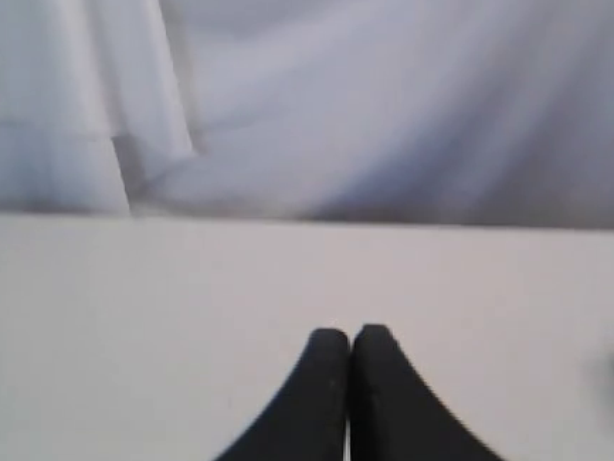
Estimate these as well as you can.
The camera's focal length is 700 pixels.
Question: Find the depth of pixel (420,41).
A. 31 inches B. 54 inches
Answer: A

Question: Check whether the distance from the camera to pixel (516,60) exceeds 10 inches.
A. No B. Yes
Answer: B

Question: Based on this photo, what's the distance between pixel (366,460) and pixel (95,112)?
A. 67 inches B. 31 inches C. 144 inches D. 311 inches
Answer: B

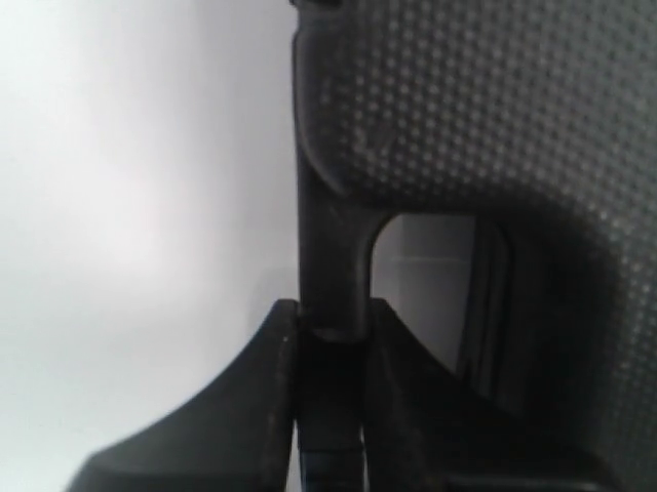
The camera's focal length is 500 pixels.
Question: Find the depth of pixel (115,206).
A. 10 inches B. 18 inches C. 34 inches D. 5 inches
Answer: D

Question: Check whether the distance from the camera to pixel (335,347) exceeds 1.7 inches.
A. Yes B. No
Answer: A

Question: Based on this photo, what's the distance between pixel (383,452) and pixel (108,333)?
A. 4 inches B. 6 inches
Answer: A

